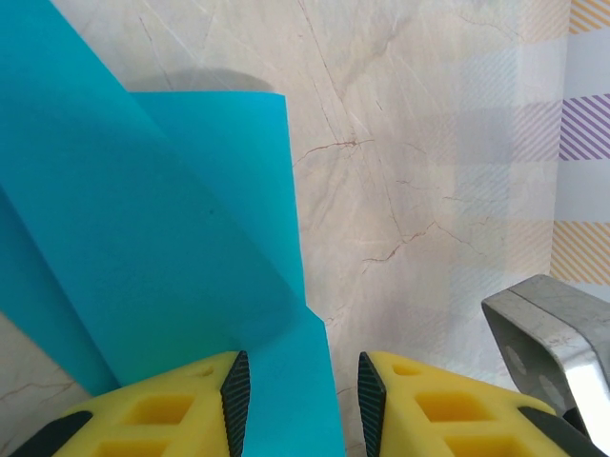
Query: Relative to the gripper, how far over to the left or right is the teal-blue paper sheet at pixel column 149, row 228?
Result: Something like 3.1 centimetres left.
